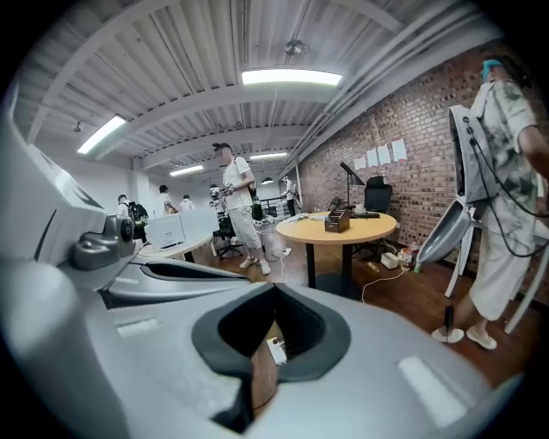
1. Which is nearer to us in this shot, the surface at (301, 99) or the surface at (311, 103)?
surface at (301, 99)
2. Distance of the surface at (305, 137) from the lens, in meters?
3.28
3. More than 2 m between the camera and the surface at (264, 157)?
yes
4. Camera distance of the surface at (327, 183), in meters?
3.55
